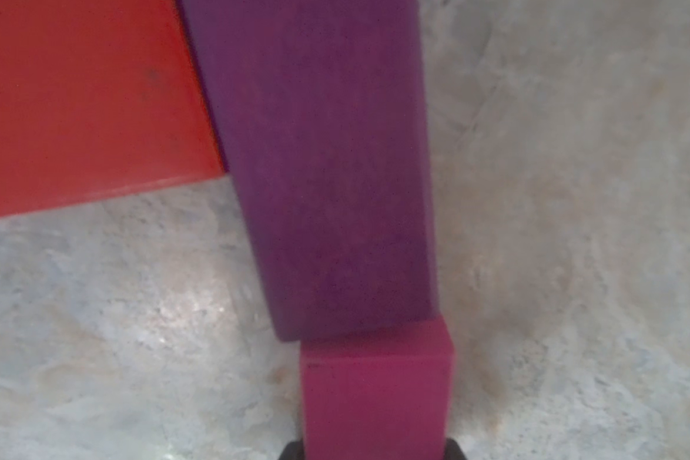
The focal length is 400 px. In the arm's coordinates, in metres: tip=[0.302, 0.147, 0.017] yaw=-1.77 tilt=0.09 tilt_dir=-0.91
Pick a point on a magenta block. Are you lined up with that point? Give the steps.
Magenta block: at (375, 394)
Going straight down, the gripper lands at: (373, 453)
Offset right in the image ≈ -0.001 m
Offset up in the image ≈ 0.028 m
Image right, in the arm's axes = (cos(yaw), sin(yaw)) = (cos(-1.77), sin(-1.77)) = (-0.198, -0.980)
Image up, in the arm's axes = (-sin(yaw), cos(yaw)) = (0.980, -0.198)
Move = offset right × image right + offset up × image up = -0.001 × (-0.198, -0.980) + 0.028 × (0.980, -0.198) = (0.028, -0.005) m
Target = tip + move = (0.302, 0.147) + (0.028, -0.005) = (0.330, 0.142) m
Length of the move = √(0.028² + (-0.005)²) = 0.028 m
Lined up (within 0.02 m)? 0.028 ≥ 0.02, so no
